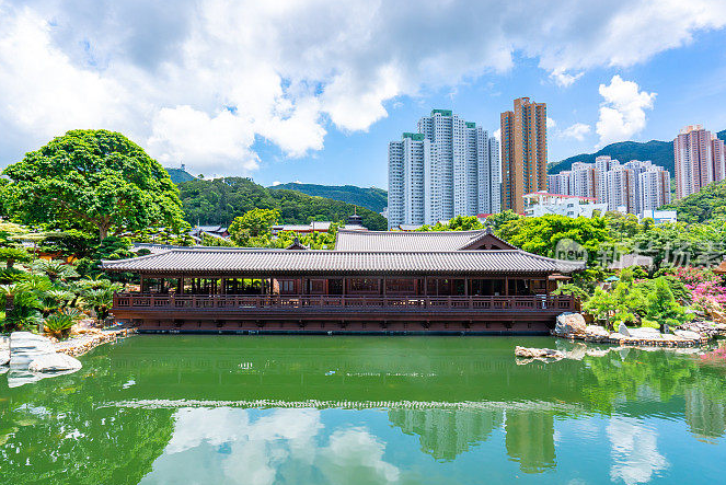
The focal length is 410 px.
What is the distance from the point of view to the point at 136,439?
838 centimetres

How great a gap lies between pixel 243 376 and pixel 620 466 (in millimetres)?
10142

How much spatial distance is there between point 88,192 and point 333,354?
1749cm

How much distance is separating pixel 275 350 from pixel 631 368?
42.1ft

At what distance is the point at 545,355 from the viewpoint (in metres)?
15.6

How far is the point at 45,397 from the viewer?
10.7 m

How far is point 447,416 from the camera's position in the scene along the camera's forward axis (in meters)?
9.84

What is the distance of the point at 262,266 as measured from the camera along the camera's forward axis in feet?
65.1

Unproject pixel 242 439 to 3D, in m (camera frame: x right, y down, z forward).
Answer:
(-2.48, 4.07, 8.36)

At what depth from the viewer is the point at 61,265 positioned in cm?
2072

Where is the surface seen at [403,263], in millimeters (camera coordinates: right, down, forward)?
(2024, 1077, 20662)

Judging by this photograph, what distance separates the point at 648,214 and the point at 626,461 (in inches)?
3469

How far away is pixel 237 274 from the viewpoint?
1966cm

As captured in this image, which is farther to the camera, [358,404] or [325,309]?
[325,309]

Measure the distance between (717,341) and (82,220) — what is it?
113ft

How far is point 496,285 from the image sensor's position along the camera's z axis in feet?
73.0

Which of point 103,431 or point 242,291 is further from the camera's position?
point 242,291

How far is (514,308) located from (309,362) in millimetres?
10155

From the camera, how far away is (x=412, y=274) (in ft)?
66.1

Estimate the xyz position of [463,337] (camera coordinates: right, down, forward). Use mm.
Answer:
(4660, 4440, 19038)

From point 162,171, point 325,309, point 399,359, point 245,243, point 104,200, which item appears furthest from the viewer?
point 245,243

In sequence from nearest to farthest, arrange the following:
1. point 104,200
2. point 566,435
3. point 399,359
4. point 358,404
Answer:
point 566,435 → point 358,404 → point 399,359 → point 104,200

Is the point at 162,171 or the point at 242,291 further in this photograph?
the point at 162,171
